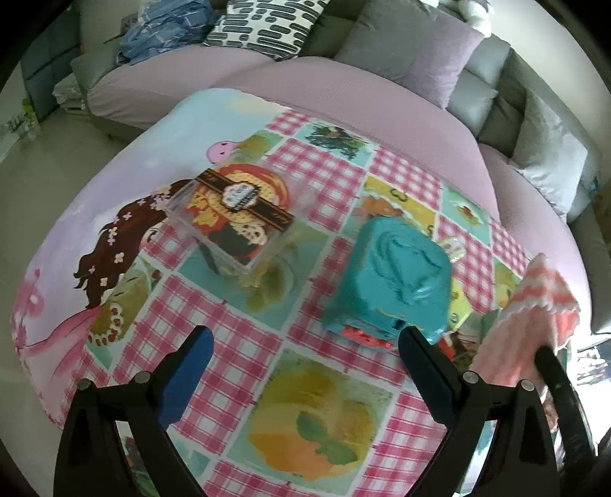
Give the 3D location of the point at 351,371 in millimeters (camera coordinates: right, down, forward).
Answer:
(43, 97, 192)

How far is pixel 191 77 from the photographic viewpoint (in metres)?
0.444

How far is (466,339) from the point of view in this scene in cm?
22.2

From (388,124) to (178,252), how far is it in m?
0.463

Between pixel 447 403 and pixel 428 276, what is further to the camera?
pixel 428 276

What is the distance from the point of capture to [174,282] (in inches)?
7.80

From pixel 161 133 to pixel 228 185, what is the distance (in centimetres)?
23.9

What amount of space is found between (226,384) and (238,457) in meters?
0.068

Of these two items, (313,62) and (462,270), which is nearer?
(462,270)

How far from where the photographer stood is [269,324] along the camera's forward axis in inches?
7.84

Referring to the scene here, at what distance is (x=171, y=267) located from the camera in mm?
204

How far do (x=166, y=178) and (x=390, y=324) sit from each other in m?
0.289

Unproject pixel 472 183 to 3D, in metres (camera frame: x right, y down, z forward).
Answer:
(0.364, -0.172, 0.390)

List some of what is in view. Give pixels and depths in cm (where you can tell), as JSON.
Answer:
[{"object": "counter", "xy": [236, 367], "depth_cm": 17.7}, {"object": "clear box", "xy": [233, 221]}]

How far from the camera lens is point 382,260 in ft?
0.465

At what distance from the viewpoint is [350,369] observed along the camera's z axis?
0.192 metres

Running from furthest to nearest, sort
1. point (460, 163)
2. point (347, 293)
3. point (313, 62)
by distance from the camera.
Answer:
point (313, 62), point (460, 163), point (347, 293)

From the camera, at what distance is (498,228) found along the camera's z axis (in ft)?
1.073
